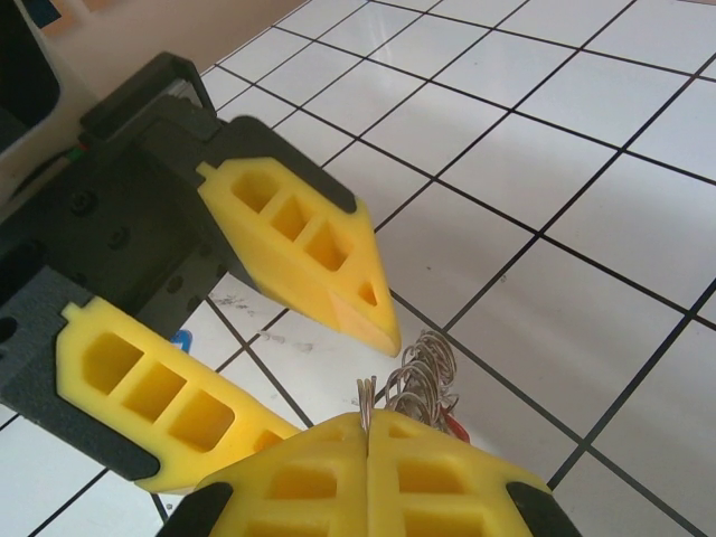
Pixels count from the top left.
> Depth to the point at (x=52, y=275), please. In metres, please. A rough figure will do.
Approximately 0.10 metres
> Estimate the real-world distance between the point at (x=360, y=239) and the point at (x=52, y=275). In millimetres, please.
Approximately 71 millimetres
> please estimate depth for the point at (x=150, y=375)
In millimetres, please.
Approximately 94 millimetres
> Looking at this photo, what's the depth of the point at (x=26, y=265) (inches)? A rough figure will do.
Approximately 4 inches
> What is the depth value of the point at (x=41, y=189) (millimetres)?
Approximately 113 millimetres
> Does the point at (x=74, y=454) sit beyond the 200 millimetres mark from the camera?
Yes
